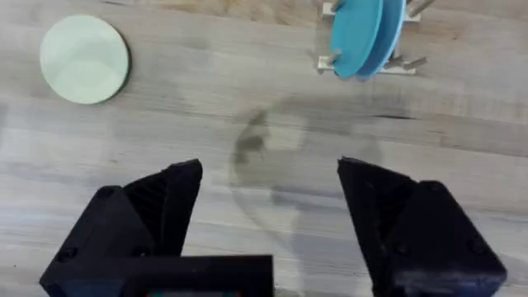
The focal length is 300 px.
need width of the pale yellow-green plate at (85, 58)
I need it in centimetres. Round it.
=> 12 cm.
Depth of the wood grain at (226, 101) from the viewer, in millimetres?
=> 410 mm.
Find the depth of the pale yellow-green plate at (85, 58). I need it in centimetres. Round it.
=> 40 cm.
